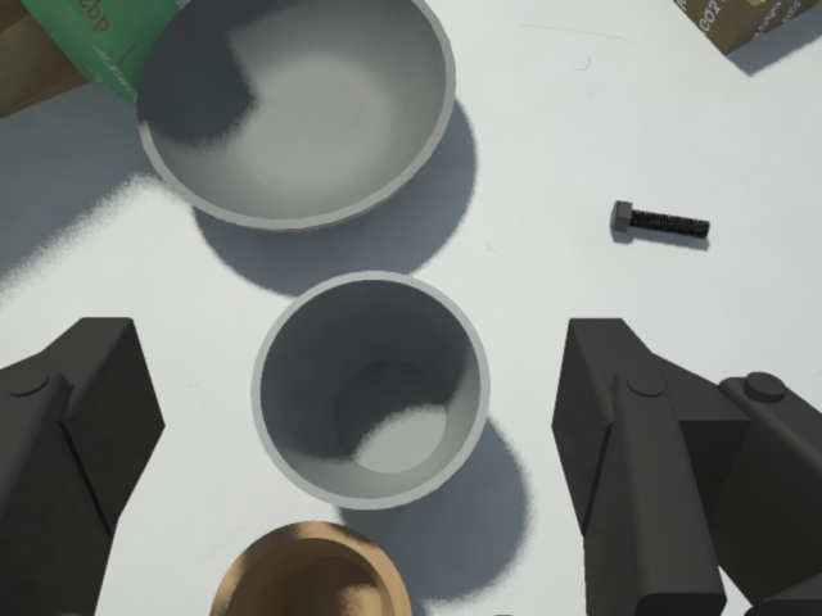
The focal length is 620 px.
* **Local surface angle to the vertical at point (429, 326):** 7°
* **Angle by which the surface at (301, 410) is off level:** 80°
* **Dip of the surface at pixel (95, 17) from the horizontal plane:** 90°
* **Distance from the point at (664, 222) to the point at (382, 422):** 0.105 metres
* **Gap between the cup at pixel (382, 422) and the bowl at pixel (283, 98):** 0.027 metres
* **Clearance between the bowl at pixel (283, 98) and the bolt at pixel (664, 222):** 0.058 metres
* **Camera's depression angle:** 72°
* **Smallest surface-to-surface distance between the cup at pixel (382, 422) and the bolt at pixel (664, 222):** 0.067 metres
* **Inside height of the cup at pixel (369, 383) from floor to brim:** 0.049 metres
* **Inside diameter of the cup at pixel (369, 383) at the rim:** 0.048 metres
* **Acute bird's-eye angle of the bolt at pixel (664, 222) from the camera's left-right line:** 12°
